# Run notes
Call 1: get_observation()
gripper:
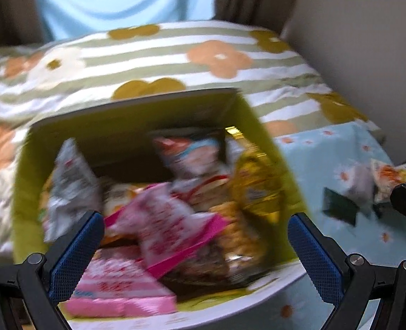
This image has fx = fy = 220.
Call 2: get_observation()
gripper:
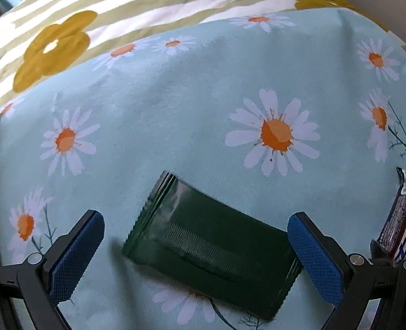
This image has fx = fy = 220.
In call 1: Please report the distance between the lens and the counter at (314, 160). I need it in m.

0.413

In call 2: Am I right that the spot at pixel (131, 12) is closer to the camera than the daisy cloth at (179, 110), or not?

no

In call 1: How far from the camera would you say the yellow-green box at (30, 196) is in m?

0.201

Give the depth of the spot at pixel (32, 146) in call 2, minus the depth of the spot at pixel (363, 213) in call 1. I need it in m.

-0.222

